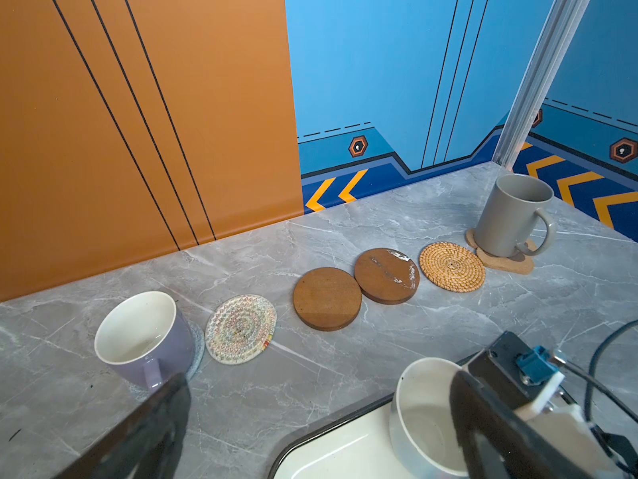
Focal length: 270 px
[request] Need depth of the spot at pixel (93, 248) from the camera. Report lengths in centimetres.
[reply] 49.4
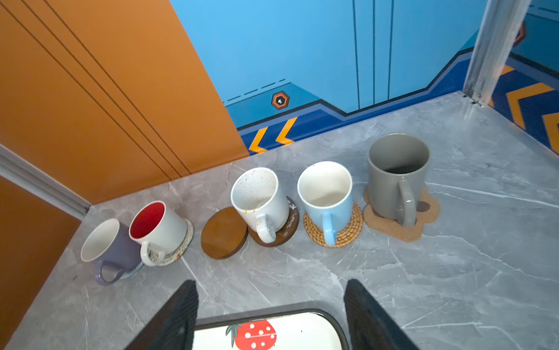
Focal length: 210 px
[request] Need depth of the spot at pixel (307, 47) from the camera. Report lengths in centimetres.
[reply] 44.9
